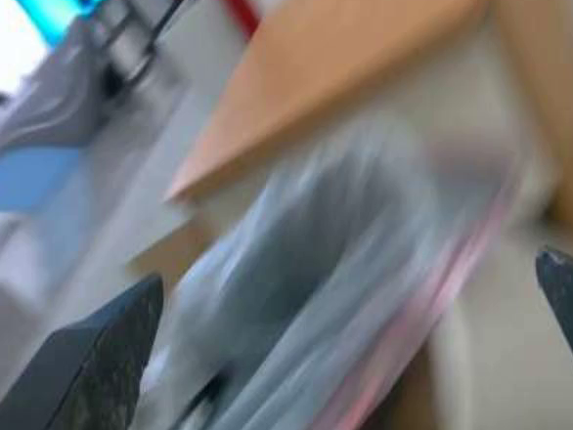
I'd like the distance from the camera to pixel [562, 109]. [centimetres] 44.5
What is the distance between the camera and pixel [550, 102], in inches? 16.2
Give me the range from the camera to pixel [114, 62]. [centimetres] 528.2
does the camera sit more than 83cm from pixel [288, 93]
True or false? False
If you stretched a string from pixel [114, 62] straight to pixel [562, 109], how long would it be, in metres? 5.405
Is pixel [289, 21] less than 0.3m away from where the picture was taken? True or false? False
